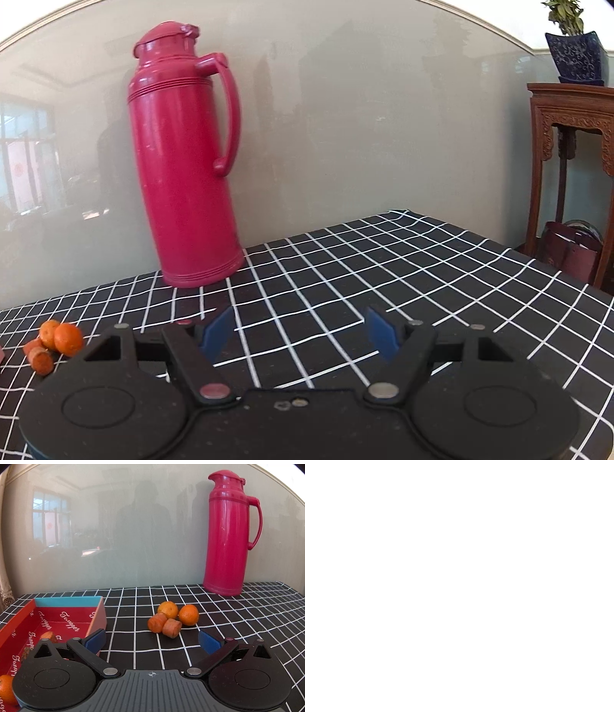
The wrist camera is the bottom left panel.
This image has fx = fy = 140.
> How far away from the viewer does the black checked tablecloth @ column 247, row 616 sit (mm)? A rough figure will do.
271
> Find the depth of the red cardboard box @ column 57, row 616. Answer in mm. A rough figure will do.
244
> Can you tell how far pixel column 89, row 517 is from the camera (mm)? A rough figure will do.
358
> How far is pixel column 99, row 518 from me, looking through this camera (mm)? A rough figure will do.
364
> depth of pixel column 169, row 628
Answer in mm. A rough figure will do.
215
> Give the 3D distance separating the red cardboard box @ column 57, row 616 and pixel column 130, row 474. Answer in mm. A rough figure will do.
436
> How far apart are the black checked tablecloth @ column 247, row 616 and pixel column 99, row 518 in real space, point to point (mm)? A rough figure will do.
481
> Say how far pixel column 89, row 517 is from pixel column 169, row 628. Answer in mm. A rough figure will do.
390
